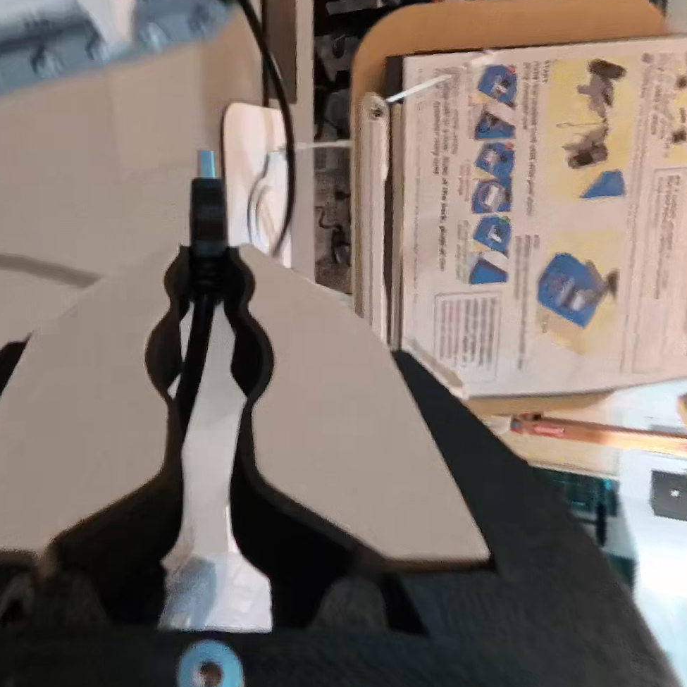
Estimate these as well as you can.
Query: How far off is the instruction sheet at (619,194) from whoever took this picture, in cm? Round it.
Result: 51cm
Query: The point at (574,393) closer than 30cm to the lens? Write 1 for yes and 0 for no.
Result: 0
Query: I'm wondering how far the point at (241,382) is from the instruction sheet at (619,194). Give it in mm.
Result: 475mm
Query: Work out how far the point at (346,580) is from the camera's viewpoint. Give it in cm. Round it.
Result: 7cm
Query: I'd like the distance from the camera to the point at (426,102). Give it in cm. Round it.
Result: 44cm
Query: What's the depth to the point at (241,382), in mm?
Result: 109mm
